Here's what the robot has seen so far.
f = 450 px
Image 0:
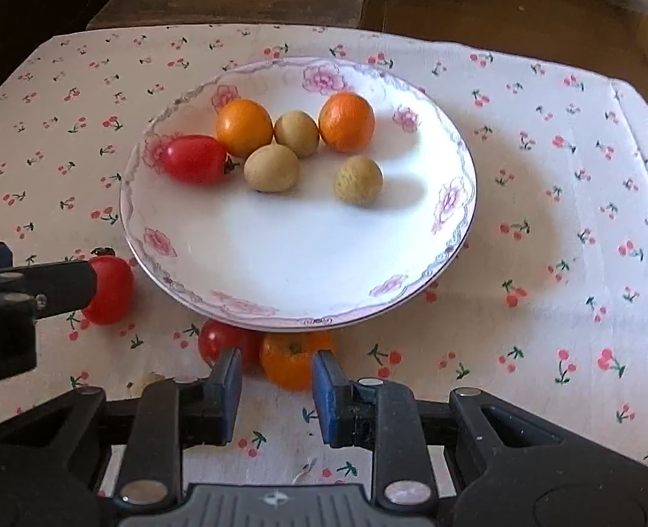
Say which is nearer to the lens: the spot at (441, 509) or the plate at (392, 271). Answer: The spot at (441, 509) is closer to the camera.
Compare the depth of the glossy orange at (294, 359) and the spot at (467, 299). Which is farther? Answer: It would be the spot at (467, 299).
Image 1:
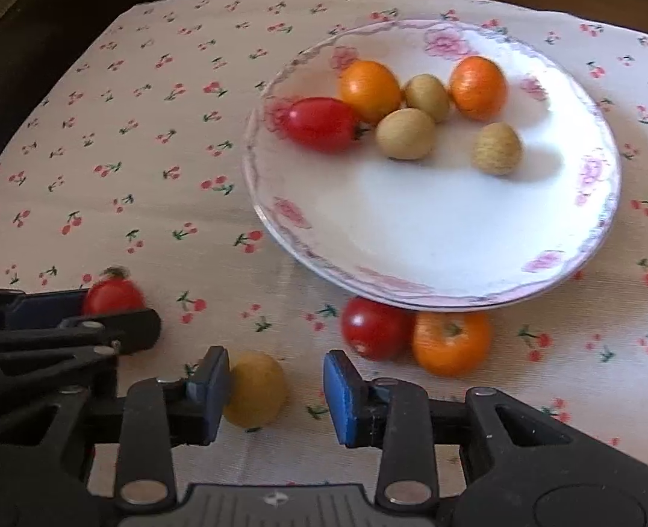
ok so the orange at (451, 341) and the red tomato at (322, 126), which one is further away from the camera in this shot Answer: The red tomato is the farther one.
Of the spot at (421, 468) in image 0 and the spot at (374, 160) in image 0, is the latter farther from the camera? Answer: Yes
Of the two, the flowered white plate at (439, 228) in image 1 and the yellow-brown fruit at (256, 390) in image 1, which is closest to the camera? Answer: It's the yellow-brown fruit.
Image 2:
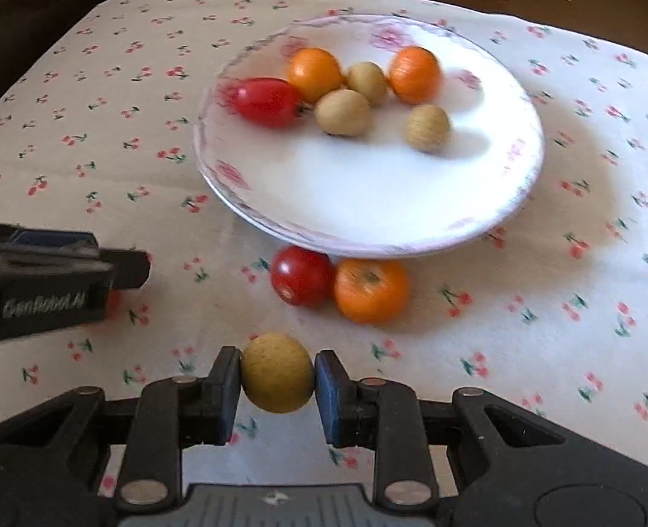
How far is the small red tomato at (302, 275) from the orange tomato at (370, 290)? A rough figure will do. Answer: I get 3 cm.
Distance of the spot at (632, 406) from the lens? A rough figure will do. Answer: It's about 17 cm away.
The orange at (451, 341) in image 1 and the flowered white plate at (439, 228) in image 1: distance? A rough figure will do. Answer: Roughly 6 cm.
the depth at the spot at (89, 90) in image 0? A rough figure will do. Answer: 31 cm from the camera.
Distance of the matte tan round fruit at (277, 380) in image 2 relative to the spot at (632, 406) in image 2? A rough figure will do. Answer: Roughly 17 cm in a straight line.
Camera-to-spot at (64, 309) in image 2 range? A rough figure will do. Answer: Maybe 12 cm.
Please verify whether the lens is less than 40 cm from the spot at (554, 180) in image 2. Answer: Yes
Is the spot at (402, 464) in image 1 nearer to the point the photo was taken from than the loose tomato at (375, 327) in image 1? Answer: Yes
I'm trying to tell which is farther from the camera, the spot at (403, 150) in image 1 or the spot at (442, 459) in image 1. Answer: The spot at (403, 150) in image 1 is the more distant one.
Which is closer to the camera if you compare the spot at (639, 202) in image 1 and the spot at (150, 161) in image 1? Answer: It looks like the spot at (639, 202) in image 1 is nearer.
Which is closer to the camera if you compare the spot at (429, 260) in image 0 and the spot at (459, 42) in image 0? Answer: The spot at (429, 260) in image 0 is the nearer one.
